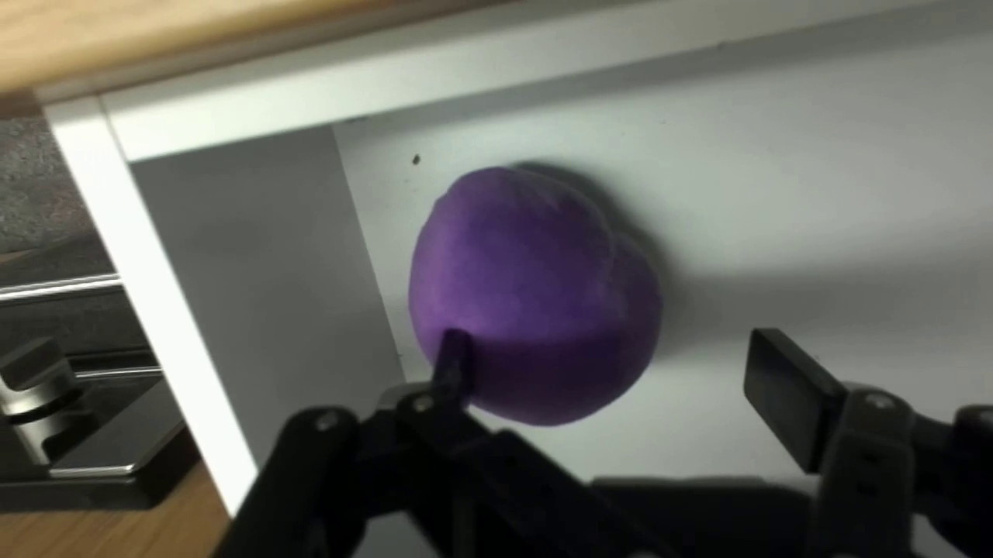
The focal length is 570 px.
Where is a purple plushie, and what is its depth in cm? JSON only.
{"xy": [529, 277], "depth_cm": 14.5}
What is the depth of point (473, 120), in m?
0.190
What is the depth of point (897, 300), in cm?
19.1
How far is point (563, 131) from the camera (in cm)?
18.8
